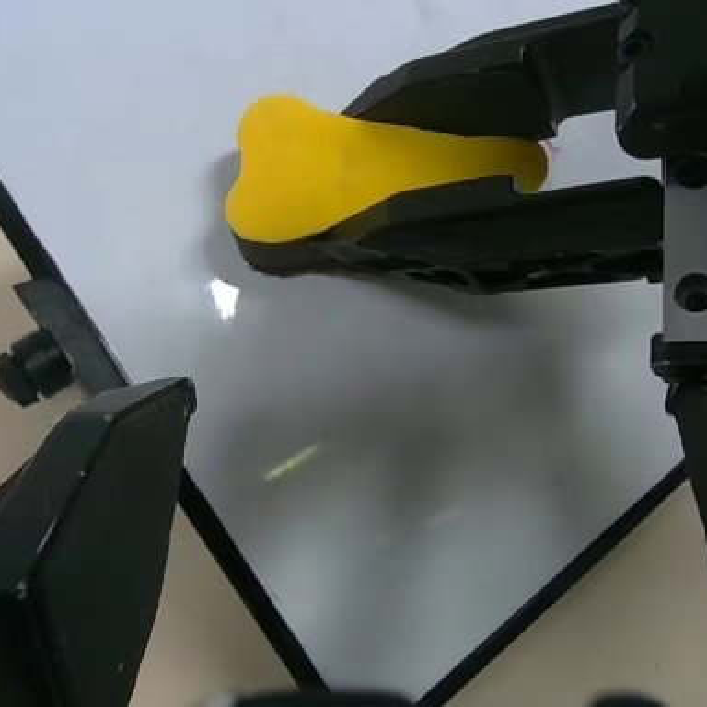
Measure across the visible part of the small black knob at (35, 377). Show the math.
Actual span: about 1.2 cm
Edge pixels: (14, 345), (49, 397)
Span in pixels = sqrt((49 - 14)^2 + (397 - 345)^2) = 63 px
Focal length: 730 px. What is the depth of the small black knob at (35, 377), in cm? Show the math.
Distance = focal length * actual span / span in pixels = 730 * 1.2 / 63 = 13.9 cm
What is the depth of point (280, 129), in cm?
14.7
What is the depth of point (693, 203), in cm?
11.4
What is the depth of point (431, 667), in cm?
14.0
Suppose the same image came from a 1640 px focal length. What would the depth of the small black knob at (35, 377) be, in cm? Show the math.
Distance = focal length * actual span / span in pixels = 1640 * 1.2 / 63 = 31.2 cm
